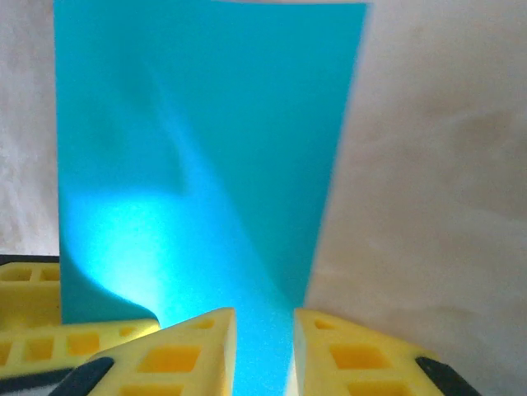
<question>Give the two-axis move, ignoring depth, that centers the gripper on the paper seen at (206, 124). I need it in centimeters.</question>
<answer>left: 1.8 and up: 5.0</answer>
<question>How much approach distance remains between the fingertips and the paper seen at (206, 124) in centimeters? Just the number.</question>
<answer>3.3</answer>
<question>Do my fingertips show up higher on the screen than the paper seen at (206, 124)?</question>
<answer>no</answer>
